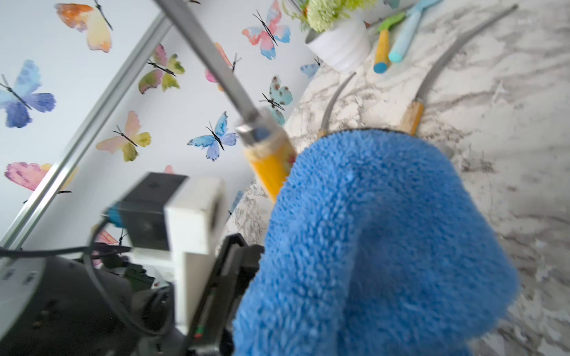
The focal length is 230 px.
Of the surface at (529, 252) and the surface at (325, 189), the more remote from the camera is the surface at (529, 252).
Of the surface at (237, 74) and the surface at (104, 66), the more remote from the camera is the surface at (237, 74).
The surface at (187, 325) and the surface at (237, 74) sit about 66.7 centimetres from each other.
The surface at (207, 345) sits 13.2 centimetres from the camera.
